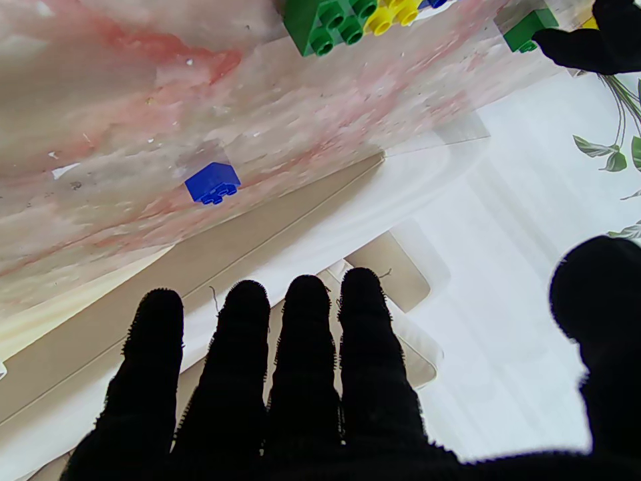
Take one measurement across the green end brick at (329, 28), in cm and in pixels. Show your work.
Actual size ≈ 3.4 cm
Edge pixels: (286, 28), (362, 28)
Size in pixels = 362 - 286 = 76 px
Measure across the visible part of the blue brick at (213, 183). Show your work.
Actual size ≈ 4.1 cm
Edge pixels: (192, 197), (234, 171)
Size in pixels = √((234 - 192)² + (197 - 171)²) = 49 px
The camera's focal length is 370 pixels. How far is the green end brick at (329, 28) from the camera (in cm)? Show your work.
Depth = focal length · actual size / size in pixels = 370 · 3.4 / 76 = 16.6 cm
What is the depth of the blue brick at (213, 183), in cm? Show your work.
Depth = focal length · actual size / size in pixels = 370 · 4.1 / 49 = 31.0 cm
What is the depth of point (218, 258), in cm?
49.0
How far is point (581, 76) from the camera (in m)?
0.783
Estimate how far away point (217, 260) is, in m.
0.487
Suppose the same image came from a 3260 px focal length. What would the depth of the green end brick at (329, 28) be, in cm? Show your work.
Depth = focal length · actual size / size in pixels = 3260 · 3.4 / 76 = 145.8 cm
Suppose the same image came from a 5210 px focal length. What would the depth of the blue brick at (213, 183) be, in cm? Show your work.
Depth = focal length · actual size / size in pixels = 5210 · 4.1 / 49 = 435.9 cm
